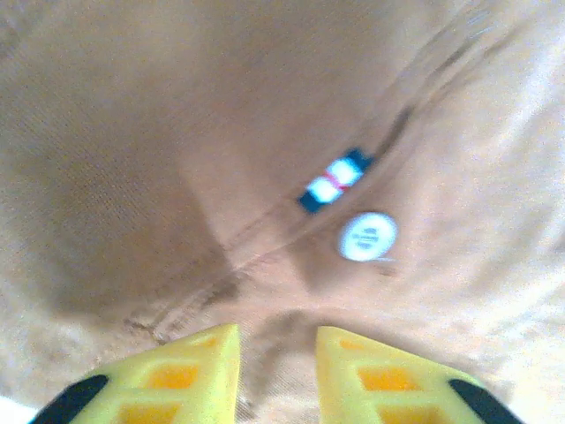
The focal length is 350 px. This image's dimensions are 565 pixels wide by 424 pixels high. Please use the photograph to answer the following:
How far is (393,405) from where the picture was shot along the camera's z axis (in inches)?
2.30

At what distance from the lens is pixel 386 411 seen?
0.192ft

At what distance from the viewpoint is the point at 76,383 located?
62 mm

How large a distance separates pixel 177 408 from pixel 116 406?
0.033 ft

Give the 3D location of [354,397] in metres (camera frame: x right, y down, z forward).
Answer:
(0.013, 0.031, 0.059)

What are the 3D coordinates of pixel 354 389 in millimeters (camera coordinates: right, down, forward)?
(14, 31, 61)

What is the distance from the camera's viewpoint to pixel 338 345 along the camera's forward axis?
0.255ft

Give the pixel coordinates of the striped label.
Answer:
[334,179]

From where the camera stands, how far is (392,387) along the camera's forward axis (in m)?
0.073

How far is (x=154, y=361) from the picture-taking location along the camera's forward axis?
0.071 metres

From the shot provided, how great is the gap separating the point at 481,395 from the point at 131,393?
0.198 feet

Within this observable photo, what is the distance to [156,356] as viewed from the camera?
7.2 cm

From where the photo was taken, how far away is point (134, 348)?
9.9 cm
